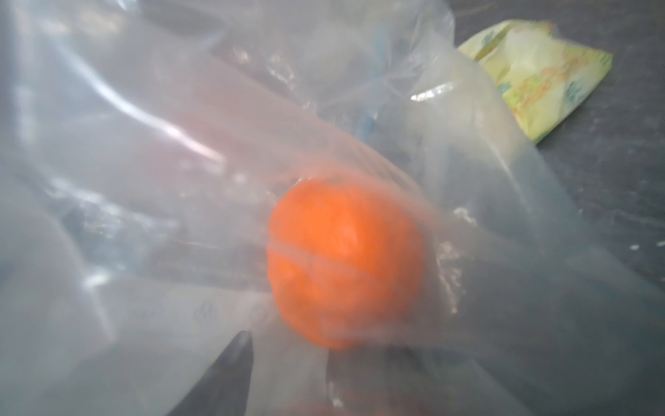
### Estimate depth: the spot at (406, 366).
approx. 2.8 in

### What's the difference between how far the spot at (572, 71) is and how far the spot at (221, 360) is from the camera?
approx. 3.1 in

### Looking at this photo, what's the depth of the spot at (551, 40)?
approx. 6.5 in

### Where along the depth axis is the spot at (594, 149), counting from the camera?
approx. 6.1 in

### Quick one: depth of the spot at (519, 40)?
approx. 6.6 in

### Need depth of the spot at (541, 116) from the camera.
approx. 6.0 in

